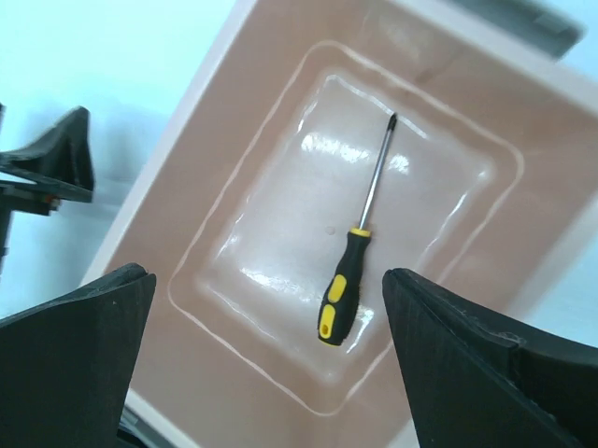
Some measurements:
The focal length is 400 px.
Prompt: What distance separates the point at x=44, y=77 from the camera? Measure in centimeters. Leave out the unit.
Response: 39.8

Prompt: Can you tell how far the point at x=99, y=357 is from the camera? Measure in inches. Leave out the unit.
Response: 4.0

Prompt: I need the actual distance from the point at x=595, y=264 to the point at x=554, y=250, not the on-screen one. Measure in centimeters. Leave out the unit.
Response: 16.4

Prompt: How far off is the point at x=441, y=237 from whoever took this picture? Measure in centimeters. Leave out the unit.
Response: 33.3

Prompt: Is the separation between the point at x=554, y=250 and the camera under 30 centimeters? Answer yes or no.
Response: yes

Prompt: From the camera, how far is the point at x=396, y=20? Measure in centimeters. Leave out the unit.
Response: 22.2

